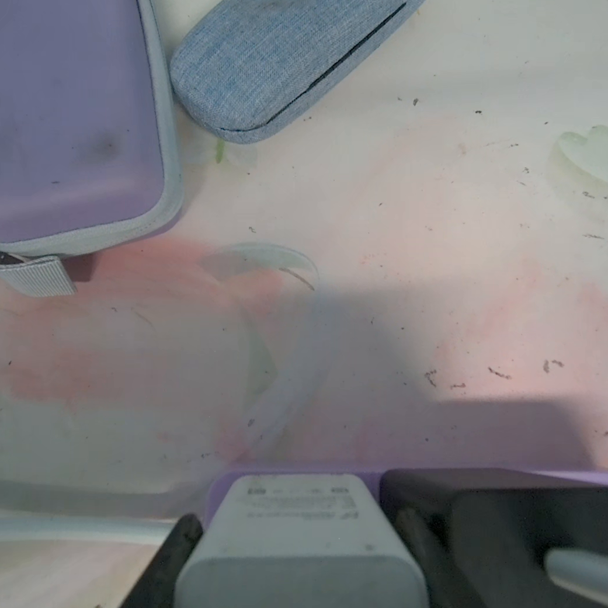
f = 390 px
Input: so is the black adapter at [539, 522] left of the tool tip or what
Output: No
